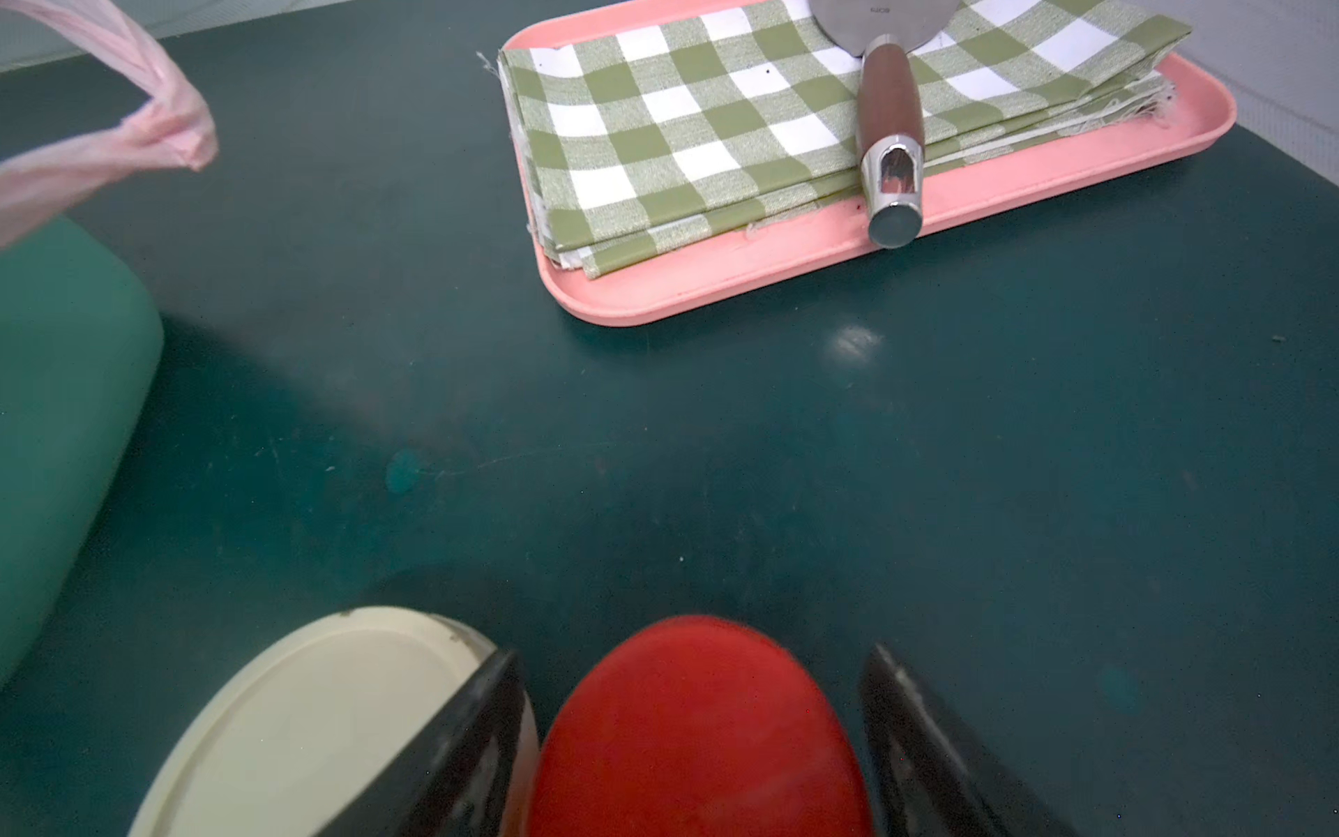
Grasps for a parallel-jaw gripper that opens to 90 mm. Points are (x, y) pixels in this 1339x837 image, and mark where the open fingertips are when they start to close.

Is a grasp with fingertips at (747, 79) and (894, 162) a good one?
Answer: No

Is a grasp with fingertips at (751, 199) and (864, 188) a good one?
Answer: No

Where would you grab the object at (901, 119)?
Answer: [[825, 144], [935, 156]]

